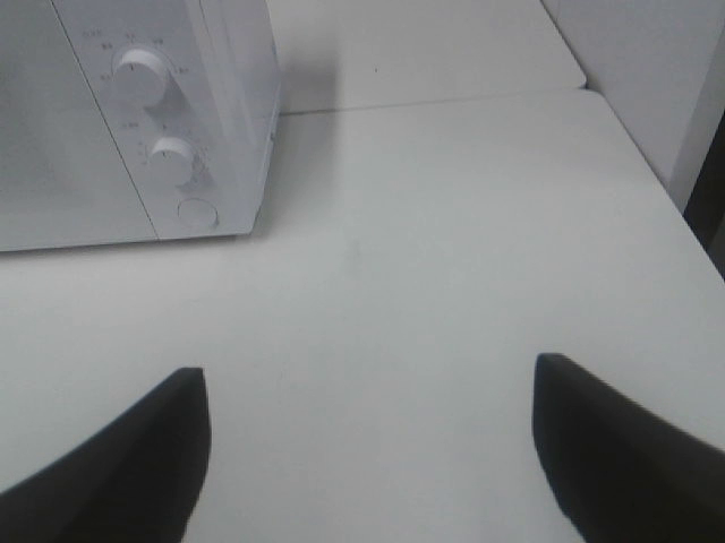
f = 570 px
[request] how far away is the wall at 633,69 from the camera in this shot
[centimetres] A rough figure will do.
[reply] 62 cm.
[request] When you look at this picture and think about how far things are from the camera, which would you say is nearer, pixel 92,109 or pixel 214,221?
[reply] Pixel 92,109.
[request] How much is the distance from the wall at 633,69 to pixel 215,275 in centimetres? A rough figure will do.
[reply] 50 cm.
